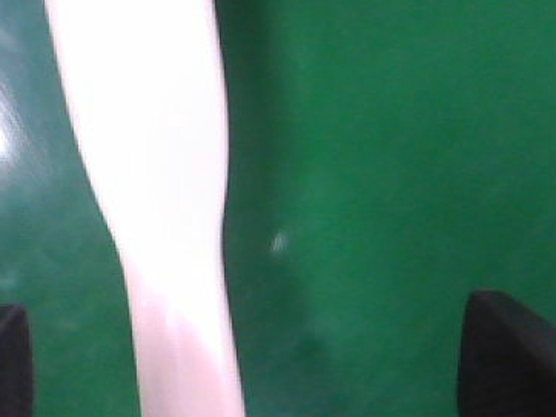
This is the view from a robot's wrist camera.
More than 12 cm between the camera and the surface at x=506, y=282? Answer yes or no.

yes

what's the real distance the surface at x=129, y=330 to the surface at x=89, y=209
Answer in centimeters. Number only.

4.1

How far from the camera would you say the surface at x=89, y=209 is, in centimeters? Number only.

23.2

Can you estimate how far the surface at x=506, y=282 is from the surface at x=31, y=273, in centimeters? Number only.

15.4

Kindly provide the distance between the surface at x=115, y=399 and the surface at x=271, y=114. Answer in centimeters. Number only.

10.4

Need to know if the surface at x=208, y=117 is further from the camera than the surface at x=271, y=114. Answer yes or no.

no

